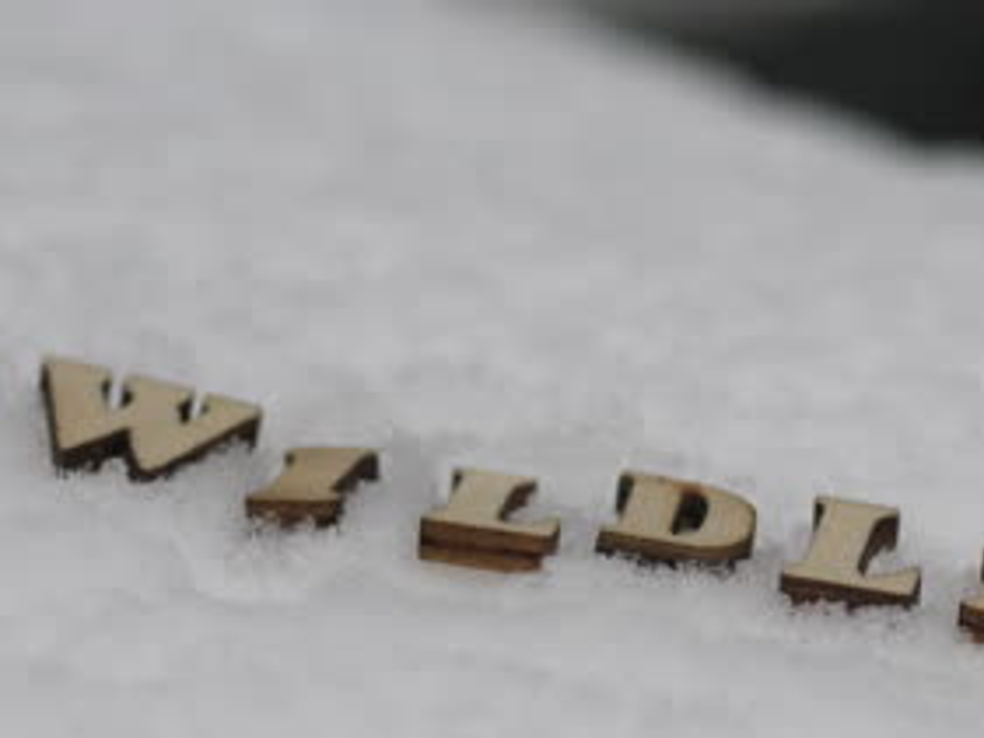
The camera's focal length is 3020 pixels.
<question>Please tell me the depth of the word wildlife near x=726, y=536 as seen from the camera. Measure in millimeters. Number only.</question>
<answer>297</answer>
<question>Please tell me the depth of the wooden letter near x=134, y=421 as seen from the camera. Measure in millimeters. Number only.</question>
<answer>307</answer>
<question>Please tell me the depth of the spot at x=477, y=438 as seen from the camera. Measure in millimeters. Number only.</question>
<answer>320</answer>
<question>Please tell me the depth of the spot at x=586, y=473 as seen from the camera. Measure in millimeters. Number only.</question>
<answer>316</answer>
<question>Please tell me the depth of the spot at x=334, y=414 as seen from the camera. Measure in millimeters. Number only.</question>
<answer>322</answer>
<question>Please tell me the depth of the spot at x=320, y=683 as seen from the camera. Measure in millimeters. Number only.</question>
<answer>273</answer>
